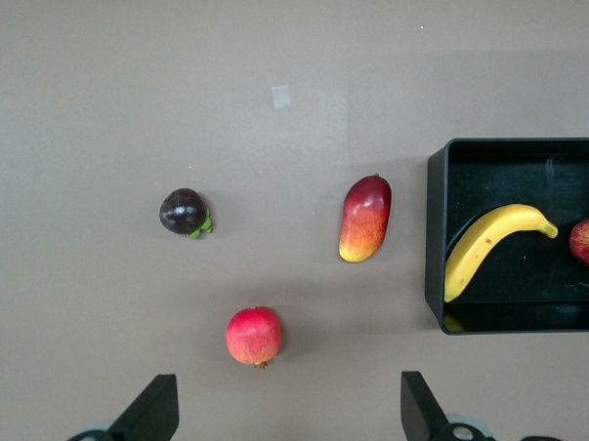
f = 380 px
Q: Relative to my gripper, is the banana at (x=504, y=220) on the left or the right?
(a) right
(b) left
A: a
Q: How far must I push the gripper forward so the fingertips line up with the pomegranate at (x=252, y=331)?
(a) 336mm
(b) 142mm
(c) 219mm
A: a
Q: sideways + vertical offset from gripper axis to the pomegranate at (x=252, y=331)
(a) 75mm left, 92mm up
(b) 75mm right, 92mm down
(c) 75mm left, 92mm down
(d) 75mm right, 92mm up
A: c
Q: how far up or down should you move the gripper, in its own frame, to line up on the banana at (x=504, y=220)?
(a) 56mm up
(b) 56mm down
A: a
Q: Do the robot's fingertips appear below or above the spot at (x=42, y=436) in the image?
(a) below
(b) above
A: b
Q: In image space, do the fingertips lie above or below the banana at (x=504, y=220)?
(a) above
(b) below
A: b
